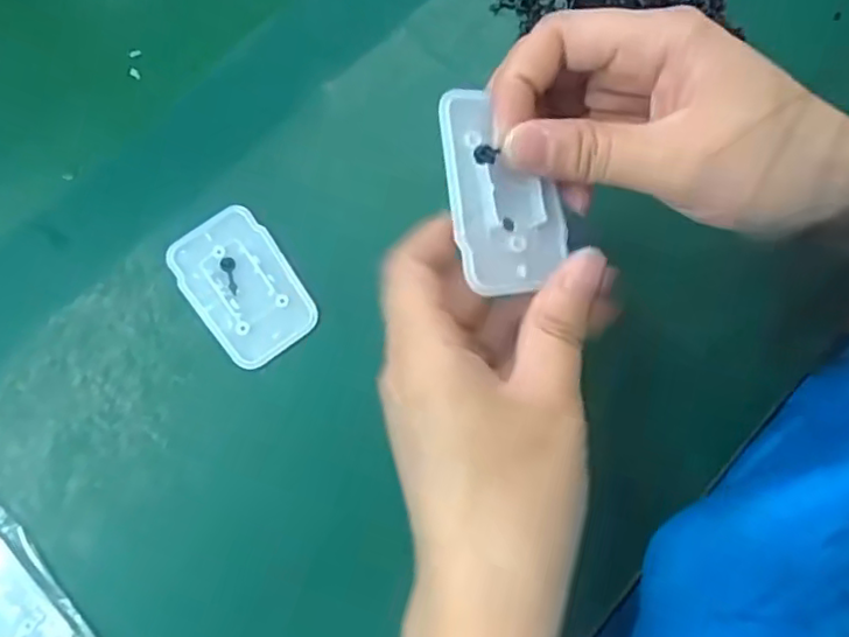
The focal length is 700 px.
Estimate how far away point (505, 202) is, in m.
0.224
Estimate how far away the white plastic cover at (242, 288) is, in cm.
31.3
